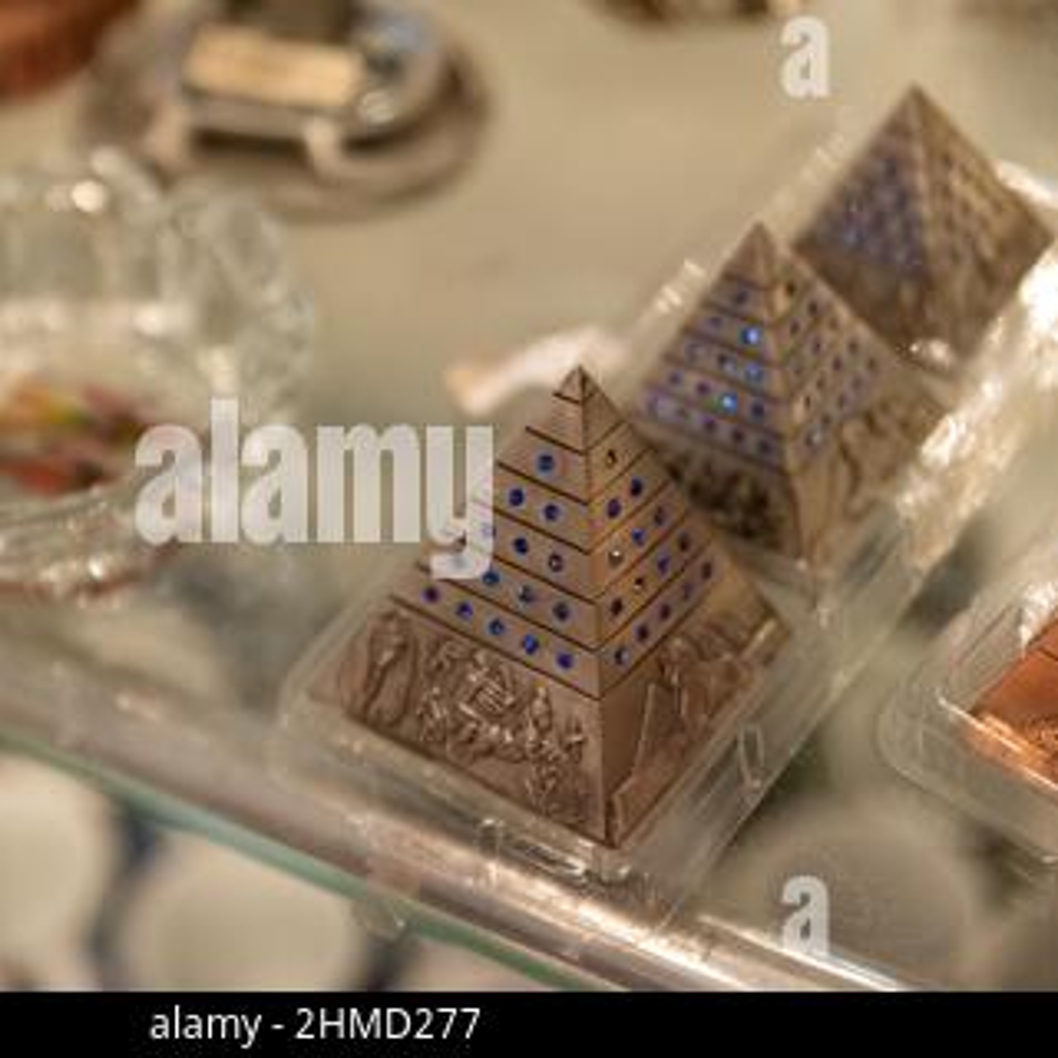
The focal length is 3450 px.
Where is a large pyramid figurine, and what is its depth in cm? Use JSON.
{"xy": [567, 633], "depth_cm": 46.7}
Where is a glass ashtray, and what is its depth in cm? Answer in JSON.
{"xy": [28, 371], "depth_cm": 58.1}
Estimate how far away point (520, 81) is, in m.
0.61
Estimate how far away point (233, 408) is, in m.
0.54
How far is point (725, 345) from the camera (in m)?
0.49
